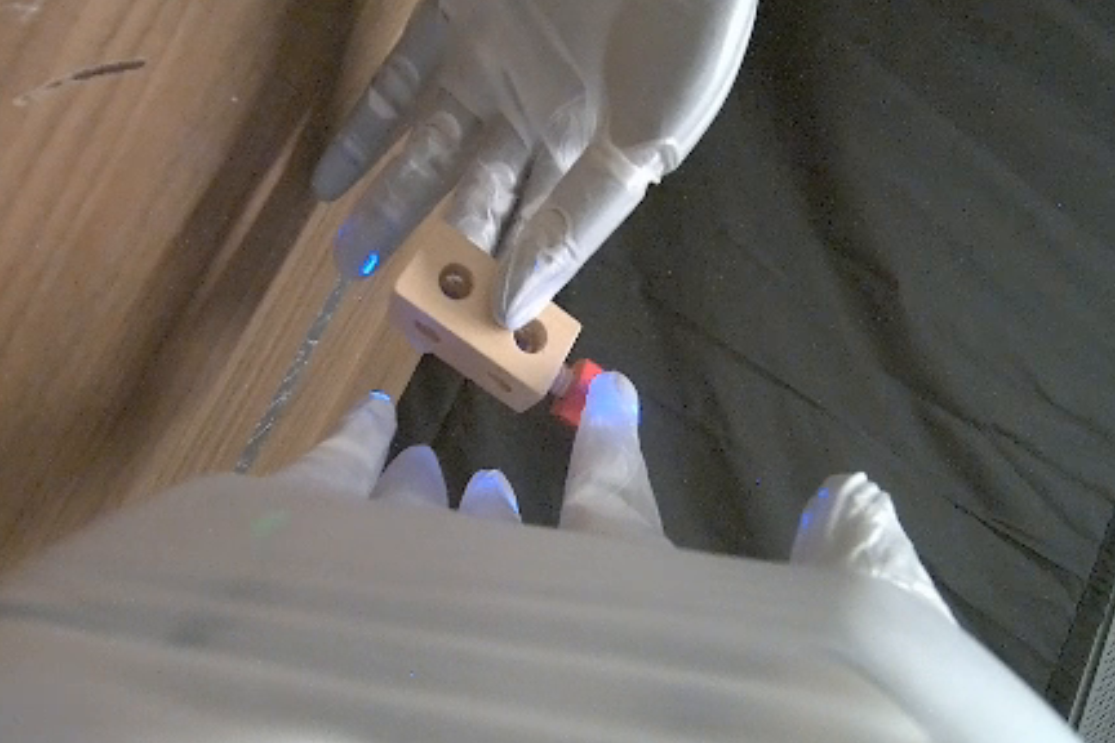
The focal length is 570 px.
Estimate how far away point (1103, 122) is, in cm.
73.2
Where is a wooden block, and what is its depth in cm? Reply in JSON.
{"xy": [507, 362], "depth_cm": 19.7}
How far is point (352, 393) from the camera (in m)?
0.454
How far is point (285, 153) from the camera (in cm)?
23.8
